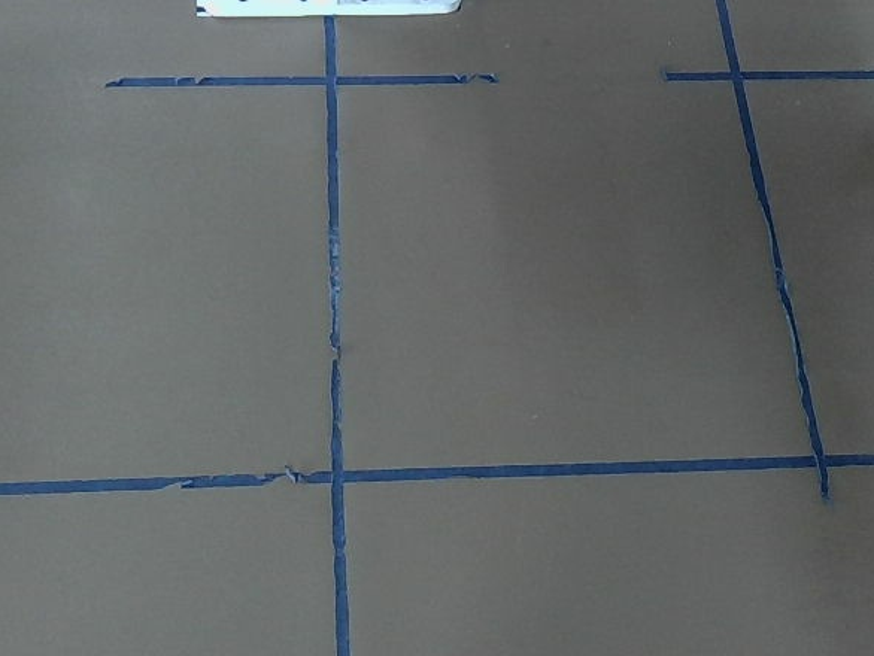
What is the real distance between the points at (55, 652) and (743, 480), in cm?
55.9
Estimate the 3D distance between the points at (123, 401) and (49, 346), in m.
0.09
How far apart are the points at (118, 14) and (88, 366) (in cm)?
37.7
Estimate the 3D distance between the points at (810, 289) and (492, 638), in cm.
42.8
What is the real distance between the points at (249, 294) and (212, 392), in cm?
9.6
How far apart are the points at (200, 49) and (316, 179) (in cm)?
19.0
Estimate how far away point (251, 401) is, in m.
0.86
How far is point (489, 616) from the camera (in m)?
0.79
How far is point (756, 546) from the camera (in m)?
0.83
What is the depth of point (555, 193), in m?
0.96
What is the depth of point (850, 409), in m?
0.88
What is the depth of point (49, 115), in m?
0.97
